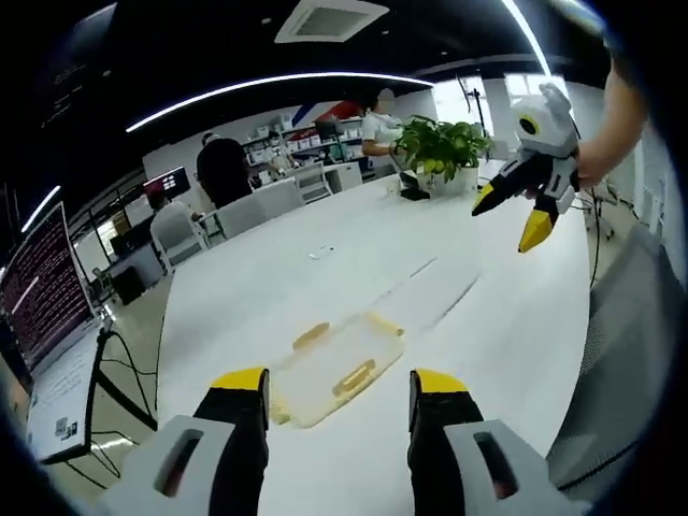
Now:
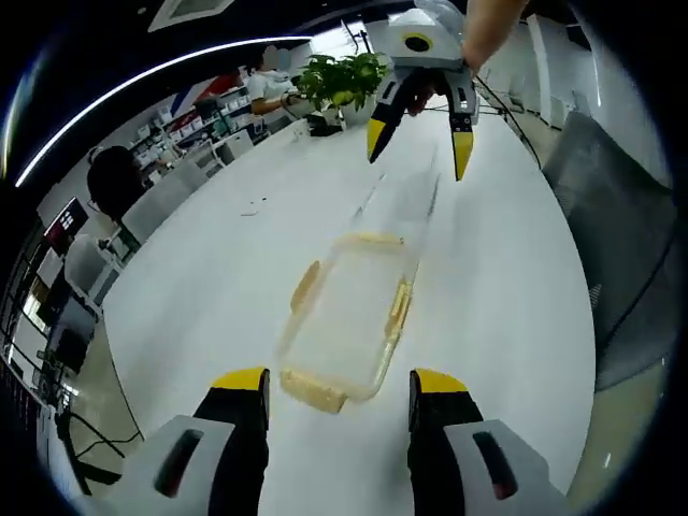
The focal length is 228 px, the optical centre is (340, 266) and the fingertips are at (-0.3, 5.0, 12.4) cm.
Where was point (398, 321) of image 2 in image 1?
[351, 390]
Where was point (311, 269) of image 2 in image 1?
[318, 327]
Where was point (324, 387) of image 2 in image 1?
[281, 408]
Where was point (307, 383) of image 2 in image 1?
[274, 402]
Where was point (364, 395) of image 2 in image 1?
[302, 425]
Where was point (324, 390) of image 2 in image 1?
[281, 409]
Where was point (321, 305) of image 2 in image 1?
[316, 355]
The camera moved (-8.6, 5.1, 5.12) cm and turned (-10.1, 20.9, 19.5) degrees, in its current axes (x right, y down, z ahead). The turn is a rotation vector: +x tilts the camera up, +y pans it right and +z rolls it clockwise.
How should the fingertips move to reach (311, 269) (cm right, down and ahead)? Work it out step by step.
In image 1: (318, 327)
Lens distortion: small
With the camera's turn undone = (318, 327) rotated by (10.1, -20.9, -19.5) degrees = (248, 308)
Parallax in x = 248 - 311 = -63 px
Pixels from centre = 248 - 340 = -92 px
Depth = (focal length * move right - pixels from centre * move ahead) / parallax = (228 * (-8.6) - (-92) * 5.12) / (-63) = (-1960.8 - (-471.04)) / (-63) = -1489.76 / (-63) = 23.6 cm
Right of the camera = (x - centre x) * depth / focal length = (311 - 340) * 23.6 / 228 = -3.0 cm
Down from the camera = (y - centre y) * depth / focal length = (269 - 266) * 23.6 / 228 = 0.3 cm
From the fingertips = (right, down, depth) - fingertips = (-3.0, 0.3, 23.6) - (-0.3, 5.0, 12.4) = (-2.7, -4.7, 11.2) cm
Between the fingers? no
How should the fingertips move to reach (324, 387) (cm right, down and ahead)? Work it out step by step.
In image 1: (281, 408)
Lens distortion: large, but it mostly cancels out here
With the camera's turn undone = (281, 408) rotated by (10.1, -20.9, -19.5) degrees = (242, 397)
Parallax in x = 242 - 324 = -82 px
Pixels from centre = 242 - 340 = -98 px
Depth = (focal length * move right - pixels from centre * move ahead) / parallax = (228 * (-8.6) - (-98) * 5.12) / (-82) = (-1960.8 - (-501.76)) / (-82) = -1459.04 / (-82) = 17.8 cm
Right of the camera ~ -1.4 cm
Down from the camera ~ 10.5 cm
From the fingertips = (right, down, depth) - fingertips = (-1.4, 10.5, 17.8) - (-0.3, 5.0, 12.4) = (-1.1, 5.5, 5.4) cm
Between the fingers? no
